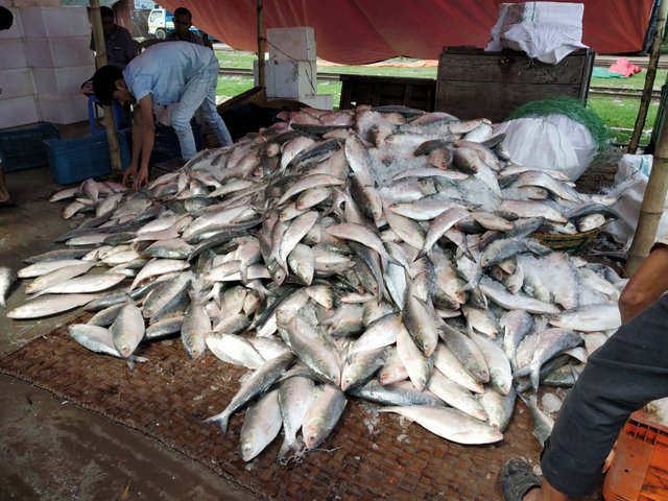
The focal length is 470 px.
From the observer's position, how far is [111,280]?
3.77m

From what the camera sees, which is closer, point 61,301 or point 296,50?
point 61,301

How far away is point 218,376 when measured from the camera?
2861 mm

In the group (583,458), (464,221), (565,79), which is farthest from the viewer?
(565,79)

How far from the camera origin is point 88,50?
8.24m

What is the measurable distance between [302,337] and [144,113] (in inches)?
146

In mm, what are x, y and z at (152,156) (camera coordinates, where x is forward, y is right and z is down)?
(6527, -2508, -1308)

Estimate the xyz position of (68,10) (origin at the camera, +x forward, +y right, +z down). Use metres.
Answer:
(7.88, -4.44, -4.00)

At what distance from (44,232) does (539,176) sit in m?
4.82

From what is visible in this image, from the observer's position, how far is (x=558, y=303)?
318 cm

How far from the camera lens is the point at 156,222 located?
4.26m

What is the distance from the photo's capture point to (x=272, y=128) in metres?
5.16

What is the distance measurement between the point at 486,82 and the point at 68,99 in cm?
684

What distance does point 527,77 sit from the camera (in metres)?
6.10

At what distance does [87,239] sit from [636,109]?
14.1 meters

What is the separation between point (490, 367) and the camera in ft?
8.78

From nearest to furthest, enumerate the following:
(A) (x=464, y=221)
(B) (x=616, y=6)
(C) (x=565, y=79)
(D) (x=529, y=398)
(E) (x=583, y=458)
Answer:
1. (E) (x=583, y=458)
2. (D) (x=529, y=398)
3. (A) (x=464, y=221)
4. (C) (x=565, y=79)
5. (B) (x=616, y=6)

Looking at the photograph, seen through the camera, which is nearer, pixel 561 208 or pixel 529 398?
pixel 529 398

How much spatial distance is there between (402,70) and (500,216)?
2076 cm

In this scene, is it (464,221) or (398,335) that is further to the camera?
(464,221)

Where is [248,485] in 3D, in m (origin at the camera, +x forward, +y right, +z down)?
(2.16, -0.39, 1.08)

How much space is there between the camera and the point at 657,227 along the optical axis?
11.9ft

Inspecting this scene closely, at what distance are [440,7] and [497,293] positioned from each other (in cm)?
815
